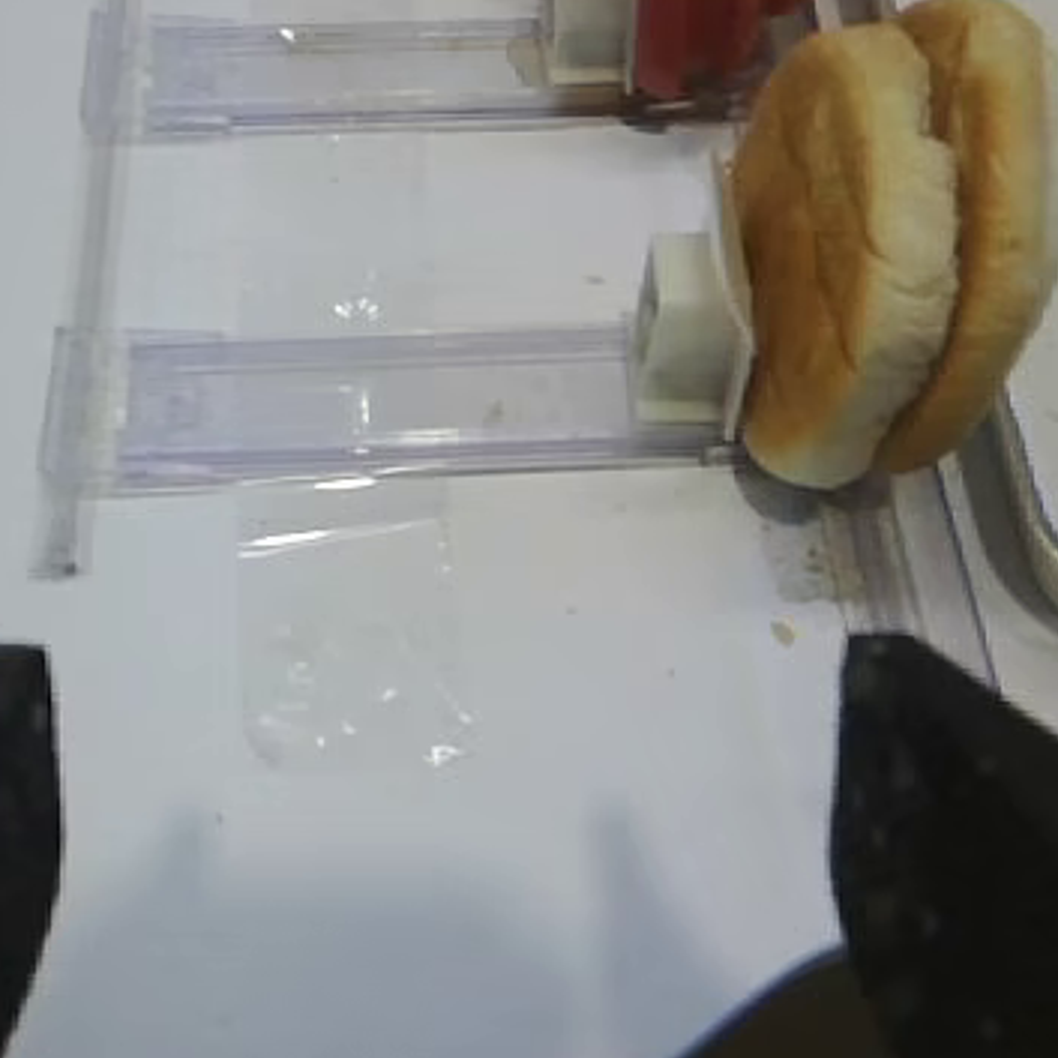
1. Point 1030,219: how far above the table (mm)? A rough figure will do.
87 millimetres
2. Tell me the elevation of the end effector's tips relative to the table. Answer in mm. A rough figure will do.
156 millimetres
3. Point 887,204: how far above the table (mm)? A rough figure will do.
83 millimetres
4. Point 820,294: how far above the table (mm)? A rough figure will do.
64 millimetres
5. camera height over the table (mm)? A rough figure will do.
273 millimetres
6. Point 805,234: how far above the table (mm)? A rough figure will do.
66 millimetres
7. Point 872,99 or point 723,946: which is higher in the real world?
Point 872,99
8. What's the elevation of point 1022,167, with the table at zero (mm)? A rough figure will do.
90 millimetres
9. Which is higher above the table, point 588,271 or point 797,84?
Point 797,84
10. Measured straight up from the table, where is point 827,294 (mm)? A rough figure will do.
66 millimetres
